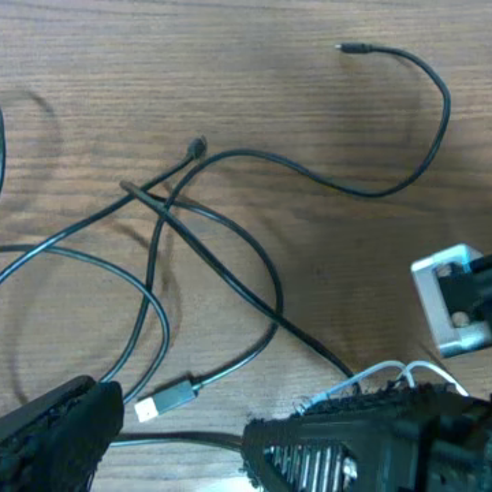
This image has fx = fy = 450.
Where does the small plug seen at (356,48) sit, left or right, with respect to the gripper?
right
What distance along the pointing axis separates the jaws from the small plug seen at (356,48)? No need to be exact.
around 333 mm
